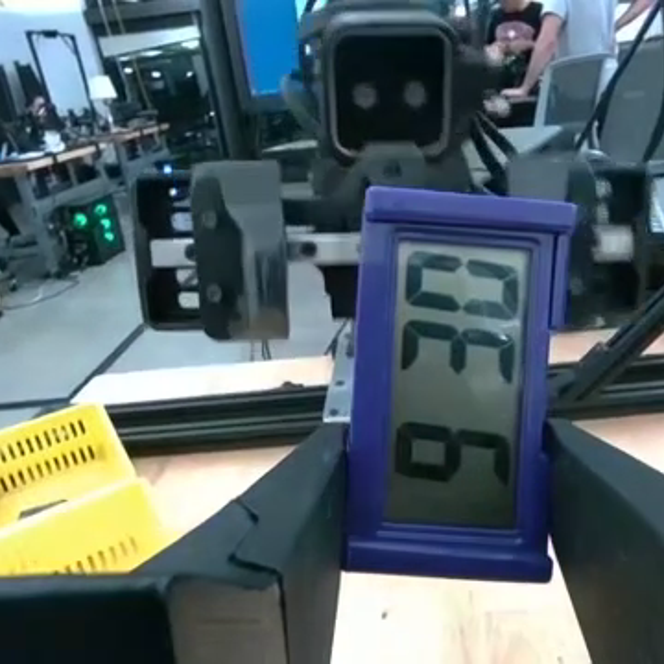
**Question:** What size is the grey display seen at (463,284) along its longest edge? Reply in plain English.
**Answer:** My estimate is 0.042 m.

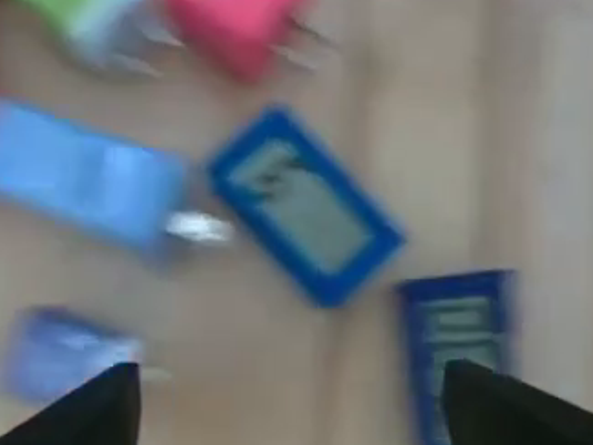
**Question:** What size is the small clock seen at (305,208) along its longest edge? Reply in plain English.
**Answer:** My estimate is 0.062 m.

